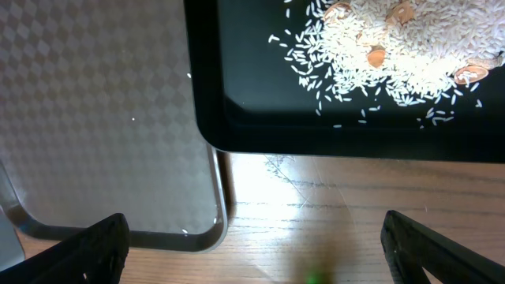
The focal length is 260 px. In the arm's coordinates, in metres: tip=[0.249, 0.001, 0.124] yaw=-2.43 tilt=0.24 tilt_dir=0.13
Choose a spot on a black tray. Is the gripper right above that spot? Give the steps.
Black tray: pixel (256, 117)
Where the gripper would land: (280, 143)
Offset right in the picture ≈ -0.023 m
Offset up in the picture ≈ 0.015 m
Picture right, in the arm's axes = (cos(yaw), sin(yaw)) = (cos(-2.43), sin(-2.43)) = (-0.757, -0.653)
Picture up, in the arm's axes = (-sin(yaw), cos(yaw)) = (0.653, -0.757)
Move = offset right × picture right + offset up × picture up = -0.023 × (-0.757, -0.653) + 0.015 × (0.653, -0.757) = (0.027, 0.004) m
New position = tip + move = (0.249, 0.001) + (0.027, 0.004) = (0.276, 0.005) m
Length of the move = √(0.027² + 0.004²) = 0.027 m
Lined up (within 0.02 m)? 0.027 ≥ 0.02, so no
